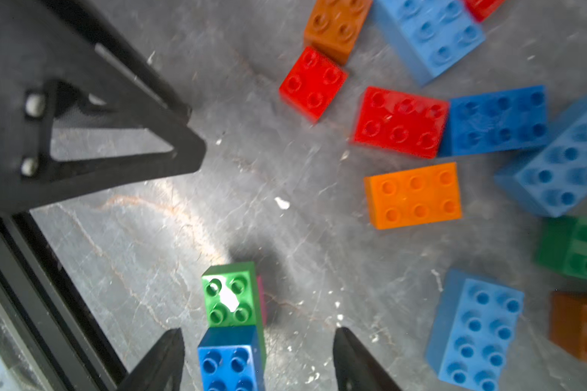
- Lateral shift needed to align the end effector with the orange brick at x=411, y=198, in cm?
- Right: 9.4 cm
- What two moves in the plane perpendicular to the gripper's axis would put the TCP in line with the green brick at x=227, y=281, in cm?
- Left: 1.9 cm; down: 2.4 cm
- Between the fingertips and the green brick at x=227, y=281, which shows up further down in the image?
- The fingertips
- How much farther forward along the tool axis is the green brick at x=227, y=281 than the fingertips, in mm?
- 54 mm
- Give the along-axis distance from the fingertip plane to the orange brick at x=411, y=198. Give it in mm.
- 78 mm
